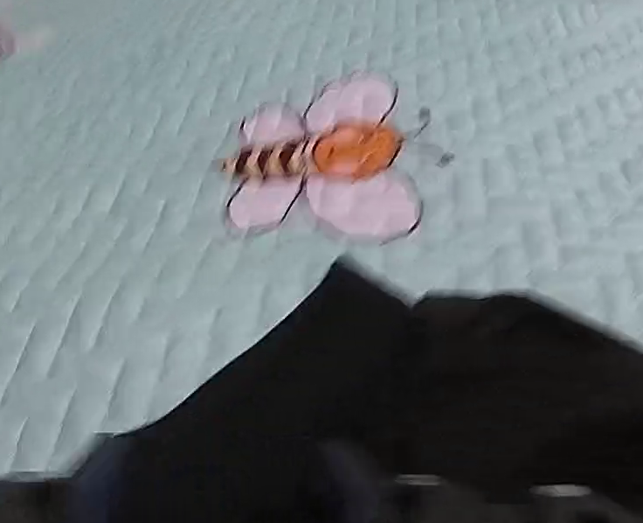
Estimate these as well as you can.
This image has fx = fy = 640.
(1) distance from camera to the surface at (617, 213), in millimeters? Tell me briefly.
Solution: Approximately 319 mm.
(2) Next, the distance between the surface at (103, 310) and the surface at (535, 104). In millimeters, please. Tell me briefly.
Solution: About 293 mm apart.
(3) What's farther from the viewpoint: the surface at (172, 101) or the surface at (557, 233)? Tell me briefly.
Solution: the surface at (172, 101)
(4) How far is the surface at (535, 104) beyond the surface at (352, 180) as seen from the camera, in millimeters? Tell me briefly.
Solution: Just about 59 mm.
(5) How far does the camera sit from the surface at (103, 310), in millimeters? Tell me briefly.
Solution: Roughly 274 mm.
(6) What's the distance from my viewpoint to the surface at (148, 296), in millimeters? Tell me briefly.
Solution: 280 mm.
